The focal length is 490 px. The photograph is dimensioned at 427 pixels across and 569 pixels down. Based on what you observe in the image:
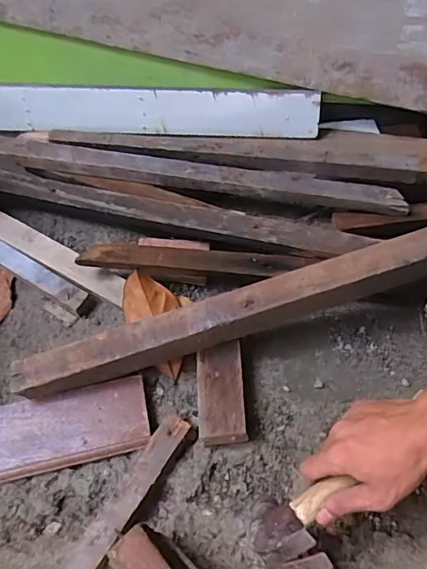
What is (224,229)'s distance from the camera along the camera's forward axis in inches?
25.26

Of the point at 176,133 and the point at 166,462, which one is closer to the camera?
the point at 166,462

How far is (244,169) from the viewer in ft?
2.282

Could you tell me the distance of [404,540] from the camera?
1.599ft

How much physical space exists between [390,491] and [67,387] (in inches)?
14.80

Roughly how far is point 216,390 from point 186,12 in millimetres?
531

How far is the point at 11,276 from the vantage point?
2.295 feet

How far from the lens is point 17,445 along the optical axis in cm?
56.2

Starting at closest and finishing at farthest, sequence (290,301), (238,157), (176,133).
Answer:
1. (290,301)
2. (238,157)
3. (176,133)

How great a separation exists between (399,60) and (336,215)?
0.249 metres

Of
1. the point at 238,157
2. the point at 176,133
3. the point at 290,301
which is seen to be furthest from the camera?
the point at 176,133

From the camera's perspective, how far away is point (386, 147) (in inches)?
28.61

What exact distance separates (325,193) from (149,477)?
1.396ft

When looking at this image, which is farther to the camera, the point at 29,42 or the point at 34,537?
the point at 29,42

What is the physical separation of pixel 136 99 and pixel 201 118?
9.7 centimetres

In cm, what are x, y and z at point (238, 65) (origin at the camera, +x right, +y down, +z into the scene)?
(3.8, -31.9, 72.7)

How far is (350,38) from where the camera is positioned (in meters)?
0.706

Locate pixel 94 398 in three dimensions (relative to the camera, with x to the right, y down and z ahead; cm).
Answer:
(-13.5, 13.2, 58.7)

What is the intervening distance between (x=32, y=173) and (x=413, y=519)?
2.177ft

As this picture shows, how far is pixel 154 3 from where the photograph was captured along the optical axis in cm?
71.2

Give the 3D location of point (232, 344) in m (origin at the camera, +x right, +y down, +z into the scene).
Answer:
(0.024, 0.071, 0.585)

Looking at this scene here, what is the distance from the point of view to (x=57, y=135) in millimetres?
760

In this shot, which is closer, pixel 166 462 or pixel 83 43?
pixel 166 462
